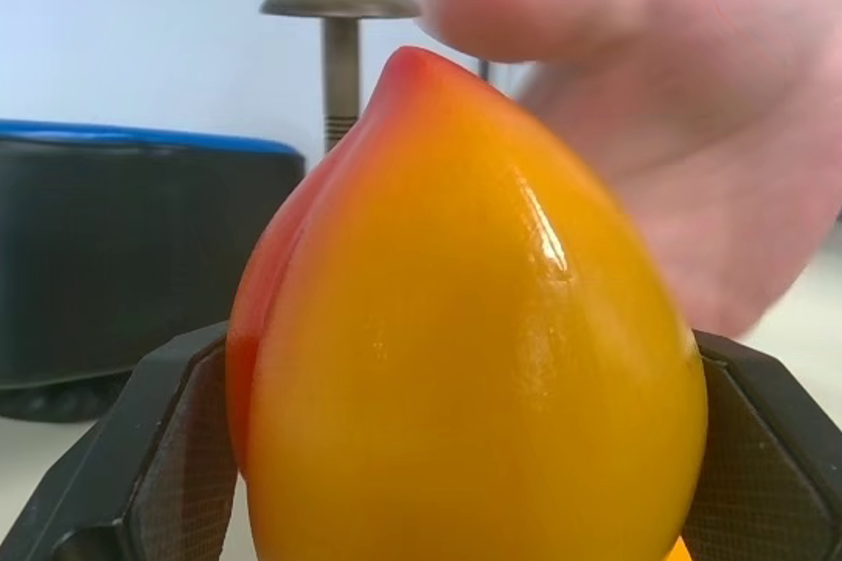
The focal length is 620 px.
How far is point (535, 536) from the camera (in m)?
0.063
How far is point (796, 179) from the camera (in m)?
0.122
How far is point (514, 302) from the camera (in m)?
0.062
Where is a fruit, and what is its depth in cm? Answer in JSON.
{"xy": [465, 381], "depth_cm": 6.3}
